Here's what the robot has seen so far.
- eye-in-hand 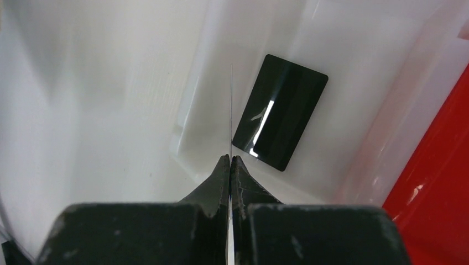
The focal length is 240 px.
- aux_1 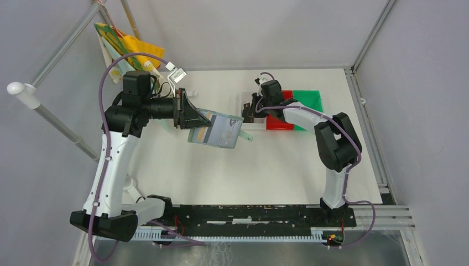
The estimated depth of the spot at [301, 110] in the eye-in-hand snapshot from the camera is 193 mm.
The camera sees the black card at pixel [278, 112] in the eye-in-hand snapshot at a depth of 201 mm.
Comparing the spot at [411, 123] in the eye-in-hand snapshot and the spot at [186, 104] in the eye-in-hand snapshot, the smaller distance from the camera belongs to the spot at [411, 123] in the eye-in-hand snapshot.
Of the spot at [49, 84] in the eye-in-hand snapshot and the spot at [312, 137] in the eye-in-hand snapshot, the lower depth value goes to the spot at [312, 137] in the eye-in-hand snapshot.
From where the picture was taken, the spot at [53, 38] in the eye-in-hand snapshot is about 321 mm away.
